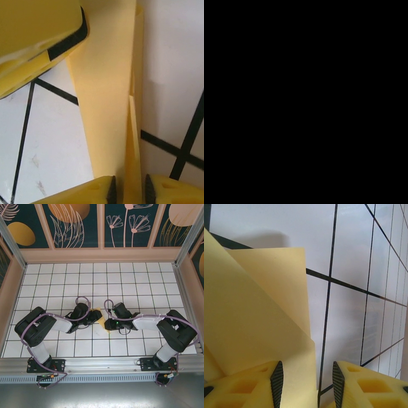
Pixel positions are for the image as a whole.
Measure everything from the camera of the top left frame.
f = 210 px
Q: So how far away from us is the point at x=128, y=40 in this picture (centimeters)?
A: 9.0 cm
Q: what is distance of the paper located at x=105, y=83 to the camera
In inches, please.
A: 3.9 in
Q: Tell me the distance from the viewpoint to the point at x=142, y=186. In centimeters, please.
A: 9.4 cm
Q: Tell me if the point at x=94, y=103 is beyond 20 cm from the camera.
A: no
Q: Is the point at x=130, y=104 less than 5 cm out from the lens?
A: no
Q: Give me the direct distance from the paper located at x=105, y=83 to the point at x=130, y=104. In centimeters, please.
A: 1.7 cm
